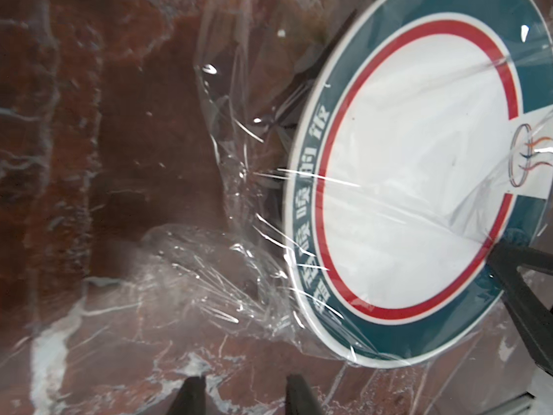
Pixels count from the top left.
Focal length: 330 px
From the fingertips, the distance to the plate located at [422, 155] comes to 14.3 cm.
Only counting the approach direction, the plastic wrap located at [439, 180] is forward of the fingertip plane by 11.0 cm.
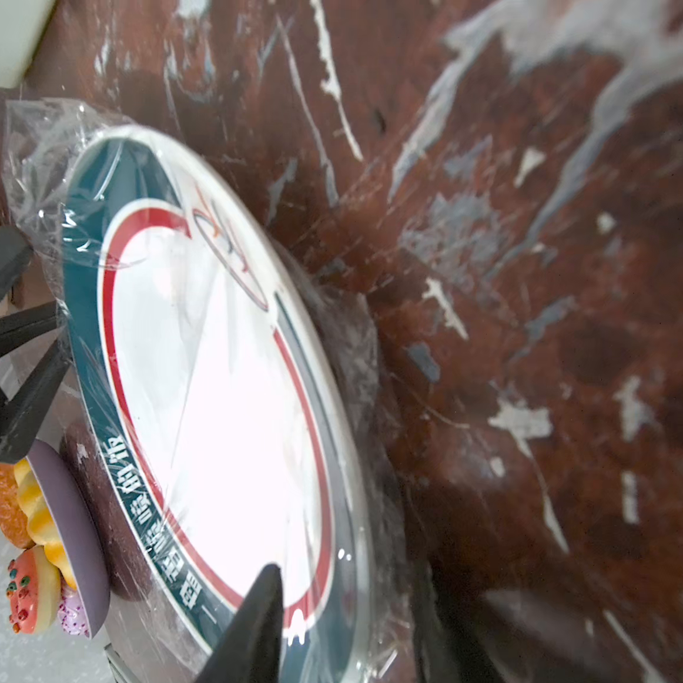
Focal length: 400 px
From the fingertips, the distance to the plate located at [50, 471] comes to 36.8 cm.
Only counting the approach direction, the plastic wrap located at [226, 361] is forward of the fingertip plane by 4.4 cm.
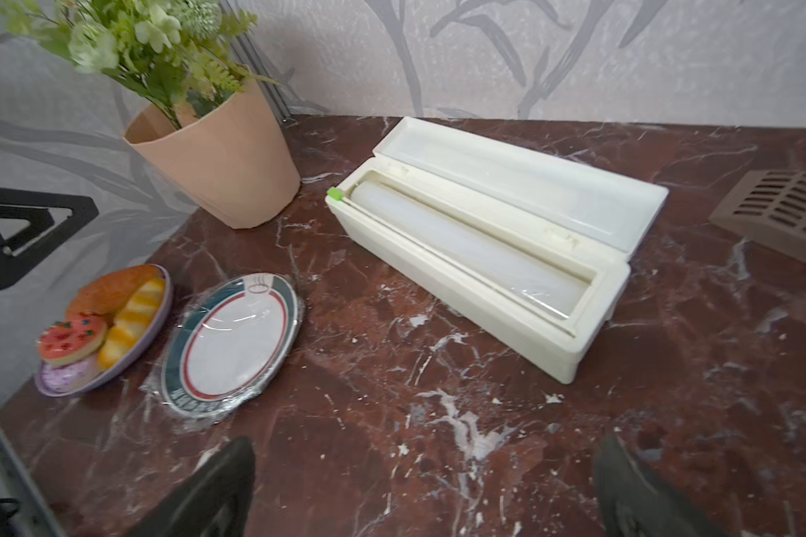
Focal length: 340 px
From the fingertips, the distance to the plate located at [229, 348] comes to 42.9 cm.
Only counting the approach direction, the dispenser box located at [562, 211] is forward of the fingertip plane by 24.9 cm.
